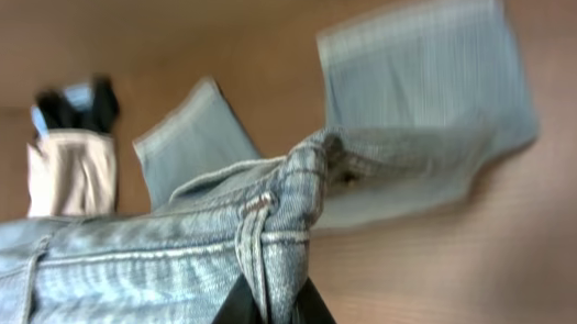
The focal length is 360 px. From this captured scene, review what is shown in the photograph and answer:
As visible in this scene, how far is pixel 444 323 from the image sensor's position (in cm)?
36.0

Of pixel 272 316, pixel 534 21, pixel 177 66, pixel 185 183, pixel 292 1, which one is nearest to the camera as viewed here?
pixel 272 316

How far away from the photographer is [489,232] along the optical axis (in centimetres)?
35.0

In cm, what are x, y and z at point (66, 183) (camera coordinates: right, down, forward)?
(-42.2, 4.2, 65.8)

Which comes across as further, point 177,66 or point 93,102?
point 93,102

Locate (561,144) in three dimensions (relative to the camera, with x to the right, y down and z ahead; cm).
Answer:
(24.7, -1.6, 33.0)

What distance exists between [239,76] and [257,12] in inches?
3.76

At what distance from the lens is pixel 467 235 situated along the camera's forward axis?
35.9cm

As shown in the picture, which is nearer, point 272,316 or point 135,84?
point 272,316

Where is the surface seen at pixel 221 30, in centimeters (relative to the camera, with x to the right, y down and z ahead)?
(-10.0, -19.7, 52.9)

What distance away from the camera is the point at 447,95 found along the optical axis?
0.377 metres

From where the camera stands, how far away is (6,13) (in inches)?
16.96

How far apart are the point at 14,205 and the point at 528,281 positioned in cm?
107.8

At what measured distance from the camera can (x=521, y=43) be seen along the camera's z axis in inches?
13.94

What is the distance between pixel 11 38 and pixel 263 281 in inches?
24.03

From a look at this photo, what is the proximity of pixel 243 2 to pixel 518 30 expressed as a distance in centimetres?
31.1

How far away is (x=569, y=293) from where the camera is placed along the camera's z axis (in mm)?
315

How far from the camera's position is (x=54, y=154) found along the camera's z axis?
2.252 feet

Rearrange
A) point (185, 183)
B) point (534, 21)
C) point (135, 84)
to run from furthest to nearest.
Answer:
point (135, 84)
point (185, 183)
point (534, 21)

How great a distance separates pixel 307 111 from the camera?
46.8cm

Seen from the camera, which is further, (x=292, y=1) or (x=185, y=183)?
(x=185, y=183)

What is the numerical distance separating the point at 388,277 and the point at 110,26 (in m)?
0.488

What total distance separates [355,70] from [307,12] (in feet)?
0.386
